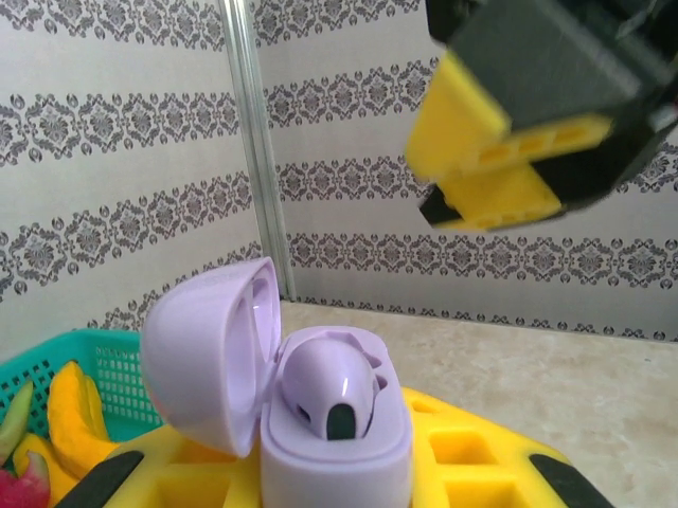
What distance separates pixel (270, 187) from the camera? 0.780 m
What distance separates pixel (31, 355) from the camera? 0.446 m
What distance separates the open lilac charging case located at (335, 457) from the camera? 0.050 m
